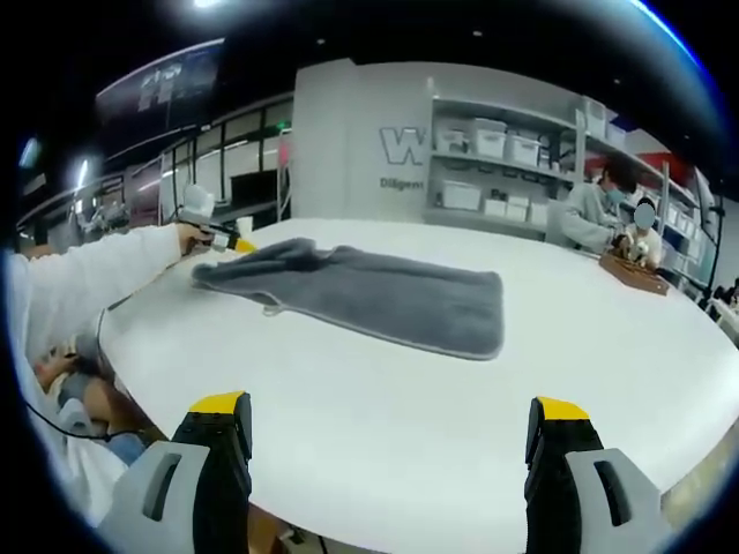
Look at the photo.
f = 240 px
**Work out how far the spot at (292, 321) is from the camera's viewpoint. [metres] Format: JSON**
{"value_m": 0.376}

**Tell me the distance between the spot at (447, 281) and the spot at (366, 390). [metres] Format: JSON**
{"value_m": 0.335}

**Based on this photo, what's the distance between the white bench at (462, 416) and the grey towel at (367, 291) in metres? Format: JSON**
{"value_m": 0.293}

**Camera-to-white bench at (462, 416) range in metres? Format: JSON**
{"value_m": 0.223}

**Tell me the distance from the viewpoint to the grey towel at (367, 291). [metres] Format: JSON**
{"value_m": 0.461}

